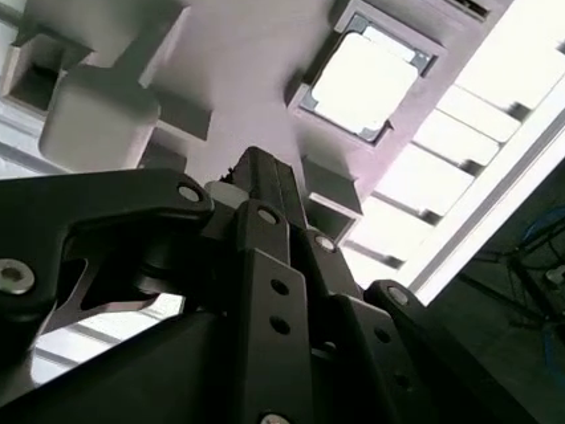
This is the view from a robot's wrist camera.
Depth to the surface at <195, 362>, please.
7.9 cm.
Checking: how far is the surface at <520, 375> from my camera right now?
161.1 cm.
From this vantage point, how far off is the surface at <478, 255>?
134.5 cm.
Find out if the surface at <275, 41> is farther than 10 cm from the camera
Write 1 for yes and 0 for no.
1
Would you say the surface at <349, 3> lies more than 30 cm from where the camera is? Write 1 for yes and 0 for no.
0
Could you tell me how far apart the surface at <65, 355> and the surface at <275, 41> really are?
28.3 cm.
